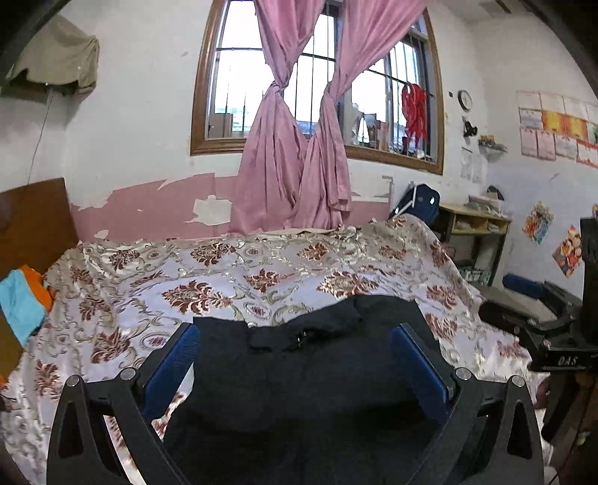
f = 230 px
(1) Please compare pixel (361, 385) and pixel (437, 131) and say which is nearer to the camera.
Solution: The closer one is pixel (361, 385).
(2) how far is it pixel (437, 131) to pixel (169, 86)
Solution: About 185.0 cm.
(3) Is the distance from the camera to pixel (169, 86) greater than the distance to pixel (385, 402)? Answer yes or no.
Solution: yes
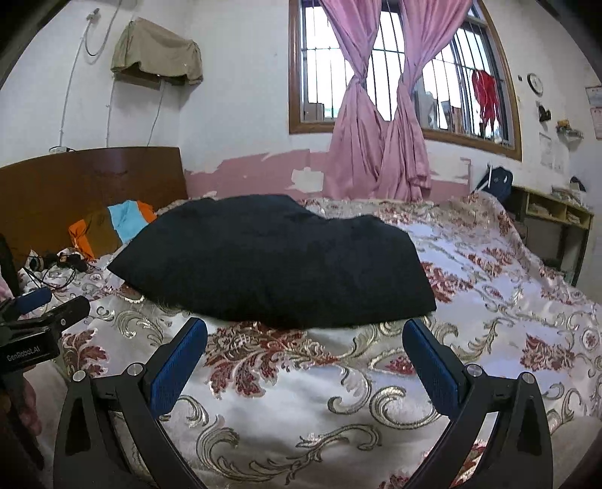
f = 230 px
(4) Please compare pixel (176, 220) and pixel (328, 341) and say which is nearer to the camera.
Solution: The closer one is pixel (328, 341).
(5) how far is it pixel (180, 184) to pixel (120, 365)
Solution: About 161.9 cm.
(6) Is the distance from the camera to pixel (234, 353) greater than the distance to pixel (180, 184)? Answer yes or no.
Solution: no
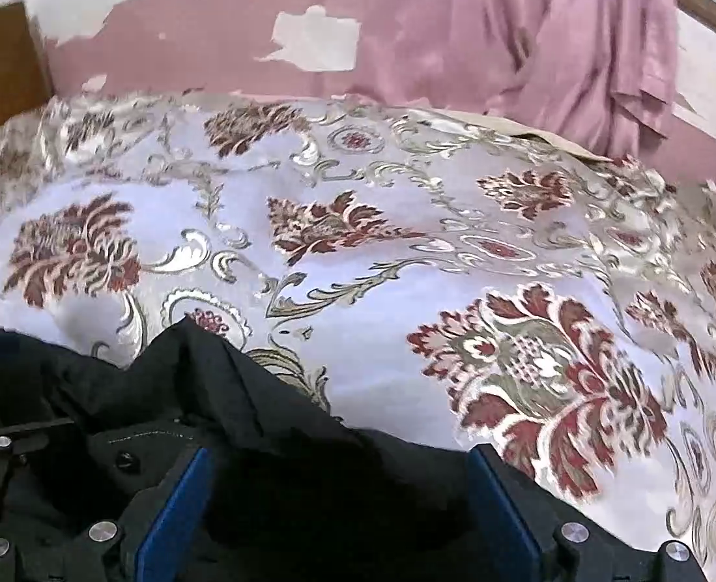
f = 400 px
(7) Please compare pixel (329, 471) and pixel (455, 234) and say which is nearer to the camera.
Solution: The closer one is pixel (329, 471).
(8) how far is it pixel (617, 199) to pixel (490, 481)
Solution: About 64.3 cm.
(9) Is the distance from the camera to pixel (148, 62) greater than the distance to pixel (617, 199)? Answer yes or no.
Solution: yes
